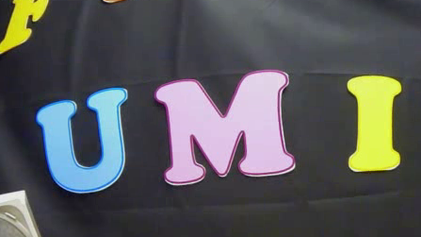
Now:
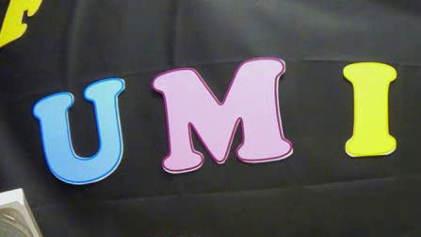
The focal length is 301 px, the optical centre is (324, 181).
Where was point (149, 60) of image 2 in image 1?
[152, 70]
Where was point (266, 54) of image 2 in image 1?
[269, 66]
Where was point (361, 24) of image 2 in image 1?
[366, 36]
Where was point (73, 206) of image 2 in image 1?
[75, 215]
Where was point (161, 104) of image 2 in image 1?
[164, 115]
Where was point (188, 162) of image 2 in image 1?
[190, 175]
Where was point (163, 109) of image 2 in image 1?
[165, 120]
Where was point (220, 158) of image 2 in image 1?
[222, 171]
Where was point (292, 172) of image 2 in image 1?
[294, 186]
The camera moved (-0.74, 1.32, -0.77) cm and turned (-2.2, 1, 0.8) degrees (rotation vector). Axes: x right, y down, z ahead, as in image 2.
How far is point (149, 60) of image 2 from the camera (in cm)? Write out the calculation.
In image 1: (152, 70)
Lens distortion: too large to triangulate
Estimated depth: about 65.7 cm
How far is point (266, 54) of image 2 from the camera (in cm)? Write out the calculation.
In image 1: (269, 66)
Lens distortion: too large to triangulate
Estimated depth: about 73.3 cm
